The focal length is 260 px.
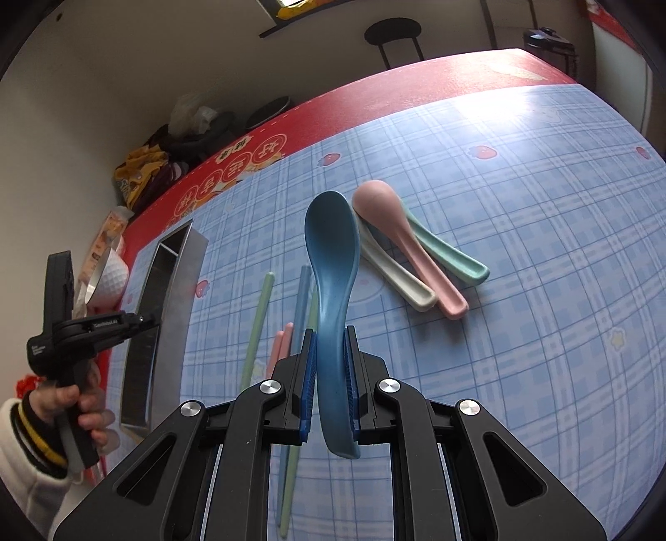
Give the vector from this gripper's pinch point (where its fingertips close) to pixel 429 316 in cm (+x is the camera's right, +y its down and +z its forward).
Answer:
(6.7, -0.9, 3.3)

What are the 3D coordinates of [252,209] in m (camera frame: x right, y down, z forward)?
(-0.099, -0.087, 0.317)

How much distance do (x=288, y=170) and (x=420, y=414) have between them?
0.328 metres

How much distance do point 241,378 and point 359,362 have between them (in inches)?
6.11

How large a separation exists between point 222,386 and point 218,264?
0.489ft

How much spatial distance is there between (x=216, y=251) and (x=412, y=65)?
490 mm

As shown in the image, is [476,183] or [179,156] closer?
[476,183]

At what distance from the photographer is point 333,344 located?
11.3 cm

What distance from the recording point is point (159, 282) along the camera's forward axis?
32.0 centimetres

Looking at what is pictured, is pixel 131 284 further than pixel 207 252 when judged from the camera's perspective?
Yes

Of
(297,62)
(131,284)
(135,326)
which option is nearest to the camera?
(135,326)

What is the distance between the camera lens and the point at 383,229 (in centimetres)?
19.3

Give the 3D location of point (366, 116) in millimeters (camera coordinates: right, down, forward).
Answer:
(55, -227, 312)

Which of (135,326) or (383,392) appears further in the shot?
(135,326)

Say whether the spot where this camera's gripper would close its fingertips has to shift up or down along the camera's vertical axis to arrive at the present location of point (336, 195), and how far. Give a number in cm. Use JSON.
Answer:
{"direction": "up", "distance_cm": 8.3}

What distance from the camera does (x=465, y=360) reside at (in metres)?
0.138

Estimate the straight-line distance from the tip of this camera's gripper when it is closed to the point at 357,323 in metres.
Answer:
0.058

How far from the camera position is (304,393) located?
0.078m

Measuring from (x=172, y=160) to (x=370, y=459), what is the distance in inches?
45.03

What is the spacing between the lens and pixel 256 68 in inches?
32.58

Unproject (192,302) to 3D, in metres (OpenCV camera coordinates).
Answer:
(-0.167, 0.032, 0.285)

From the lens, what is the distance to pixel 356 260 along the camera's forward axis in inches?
5.22

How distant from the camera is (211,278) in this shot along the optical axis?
0.951 feet

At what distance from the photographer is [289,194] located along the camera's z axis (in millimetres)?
294

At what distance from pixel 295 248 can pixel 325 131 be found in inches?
8.25

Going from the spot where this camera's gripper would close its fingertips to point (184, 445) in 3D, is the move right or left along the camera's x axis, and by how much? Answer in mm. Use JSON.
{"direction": "left", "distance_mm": 39}

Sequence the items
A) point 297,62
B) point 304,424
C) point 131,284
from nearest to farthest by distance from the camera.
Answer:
point 304,424, point 131,284, point 297,62
